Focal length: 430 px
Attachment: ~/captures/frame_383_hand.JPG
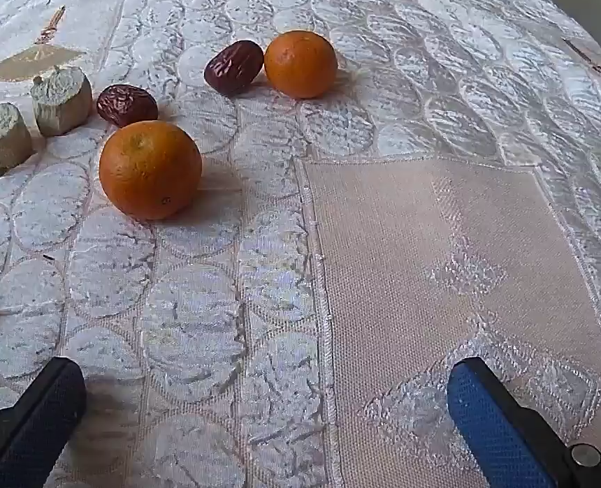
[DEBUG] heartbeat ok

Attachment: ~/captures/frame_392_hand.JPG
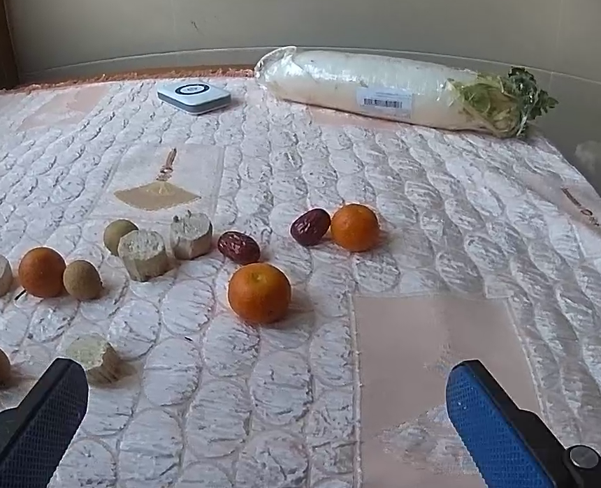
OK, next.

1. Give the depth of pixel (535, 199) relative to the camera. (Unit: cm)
32.7 cm
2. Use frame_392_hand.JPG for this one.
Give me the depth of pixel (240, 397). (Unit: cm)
19.8 cm
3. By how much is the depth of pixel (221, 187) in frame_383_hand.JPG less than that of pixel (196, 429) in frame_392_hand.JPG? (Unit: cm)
3.2 cm
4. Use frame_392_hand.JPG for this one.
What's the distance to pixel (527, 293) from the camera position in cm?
25.5 cm
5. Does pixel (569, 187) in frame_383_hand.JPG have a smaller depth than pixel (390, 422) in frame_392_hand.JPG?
yes
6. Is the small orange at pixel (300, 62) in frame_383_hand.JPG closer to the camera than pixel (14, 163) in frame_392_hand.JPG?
yes
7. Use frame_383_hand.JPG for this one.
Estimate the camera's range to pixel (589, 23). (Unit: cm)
74.1 cm
